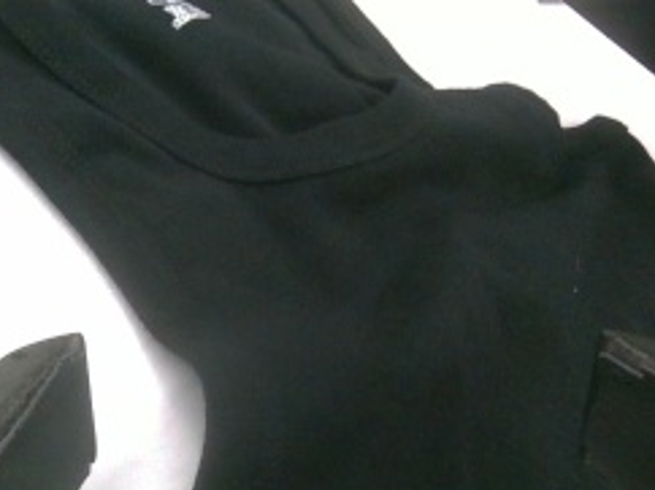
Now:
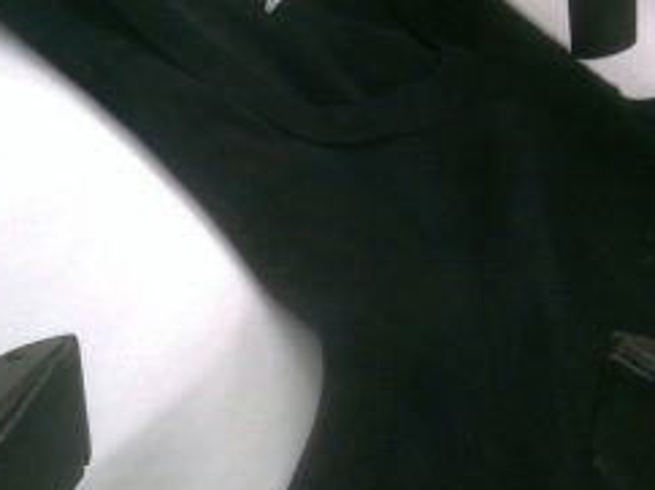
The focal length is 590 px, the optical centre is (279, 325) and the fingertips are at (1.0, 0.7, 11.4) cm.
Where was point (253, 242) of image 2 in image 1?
[138, 283]
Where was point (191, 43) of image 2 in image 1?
[81, 58]
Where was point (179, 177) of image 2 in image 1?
[58, 205]
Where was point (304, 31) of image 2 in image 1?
[215, 53]
